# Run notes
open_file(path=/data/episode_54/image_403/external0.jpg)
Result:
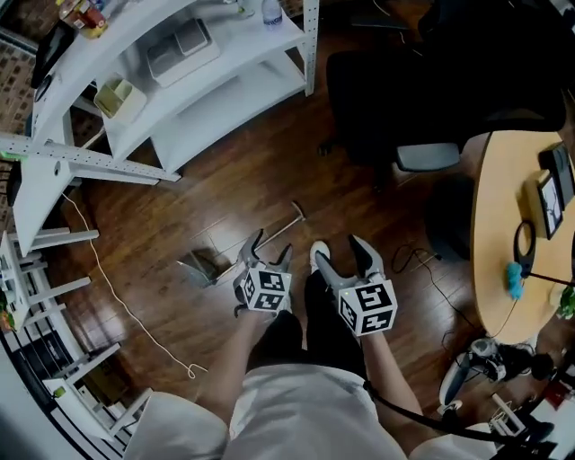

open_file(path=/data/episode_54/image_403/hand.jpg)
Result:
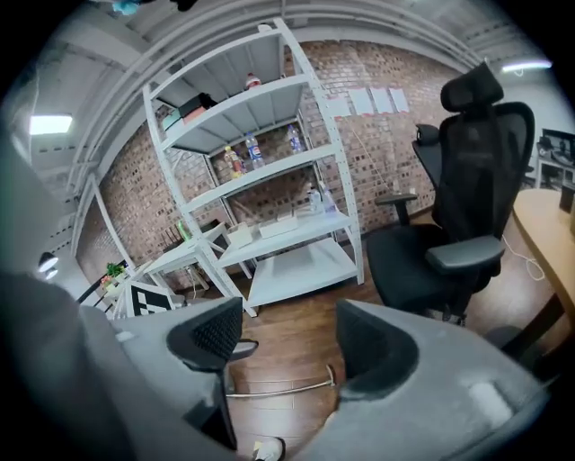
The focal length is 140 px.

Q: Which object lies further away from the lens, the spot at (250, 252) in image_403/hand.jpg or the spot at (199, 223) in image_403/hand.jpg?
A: In terms of distance to the camera, between the spot at (250, 252) in image_403/hand.jpg and the spot at (199, 223) in image_403/hand.jpg the larger belongs to the spot at (199, 223) in image_403/hand.jpg.
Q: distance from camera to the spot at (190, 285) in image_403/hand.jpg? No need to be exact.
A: In camera coordinates, the spot at (190, 285) in image_403/hand.jpg has a depth of 1.7 meters.
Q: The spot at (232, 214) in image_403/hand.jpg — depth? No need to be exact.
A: The distance between the lens and the spot at (232, 214) in image_403/hand.jpg is 1.3 meters.
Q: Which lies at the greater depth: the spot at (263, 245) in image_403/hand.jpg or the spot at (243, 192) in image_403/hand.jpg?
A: Of the spot at (263, 245) in image_403/hand.jpg and the spot at (243, 192) in image_403/hand.jpg, the camera is farther from the spot at (243, 192) in image_403/hand.jpg.
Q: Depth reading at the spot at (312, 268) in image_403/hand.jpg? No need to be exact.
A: Relative to the camera, the spot at (312, 268) in image_403/hand.jpg sits at a depth of 1.1 meters.
